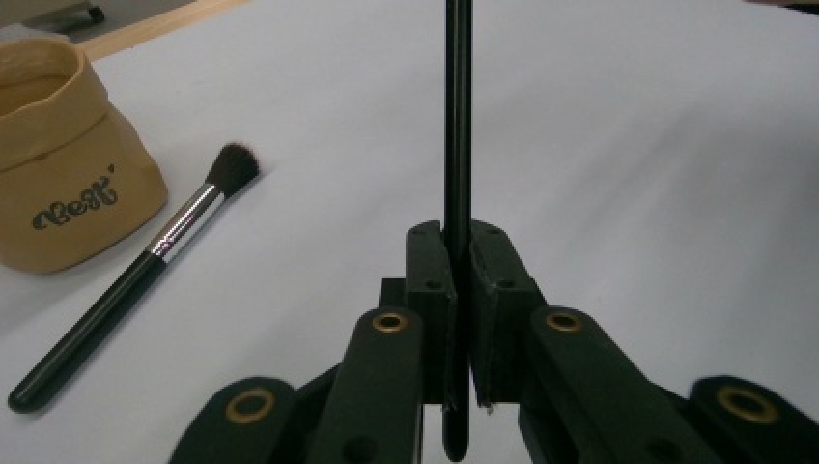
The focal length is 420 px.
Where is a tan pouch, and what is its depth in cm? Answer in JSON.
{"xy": [84, 188], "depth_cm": 18.3}
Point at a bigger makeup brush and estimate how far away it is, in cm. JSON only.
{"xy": [234, 169], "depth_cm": 22.5}
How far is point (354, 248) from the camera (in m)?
0.206
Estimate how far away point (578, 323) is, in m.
0.070
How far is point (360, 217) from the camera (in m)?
0.218
